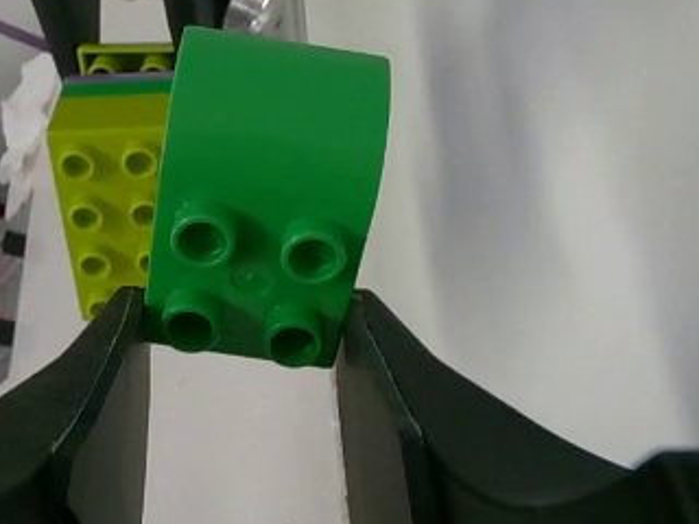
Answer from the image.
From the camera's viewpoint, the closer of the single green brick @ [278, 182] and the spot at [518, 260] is the single green brick @ [278, 182].
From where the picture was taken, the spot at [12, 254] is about 926 millimeters away.
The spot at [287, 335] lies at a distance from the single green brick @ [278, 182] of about 27 millimeters.
